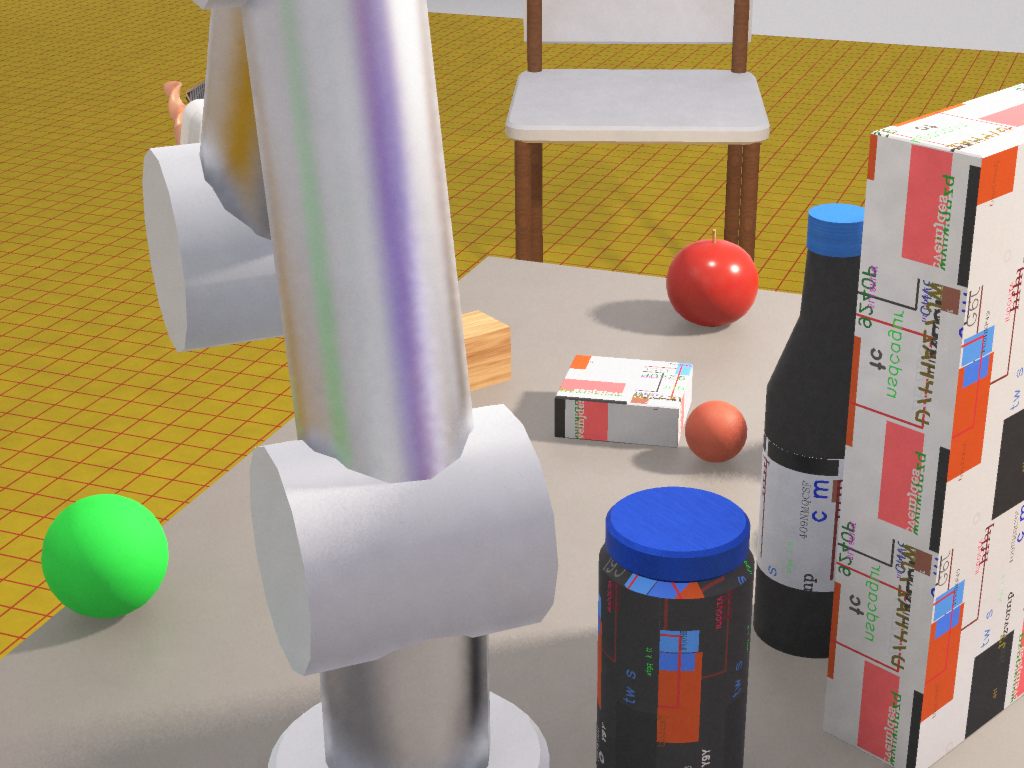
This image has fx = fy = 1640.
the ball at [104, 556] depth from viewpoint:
33.5 inches
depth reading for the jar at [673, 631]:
27.0 inches
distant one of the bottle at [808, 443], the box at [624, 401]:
the box
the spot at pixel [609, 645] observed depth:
27.9 inches
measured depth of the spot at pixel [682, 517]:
27.6 inches
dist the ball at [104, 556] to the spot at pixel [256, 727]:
5.1 inches
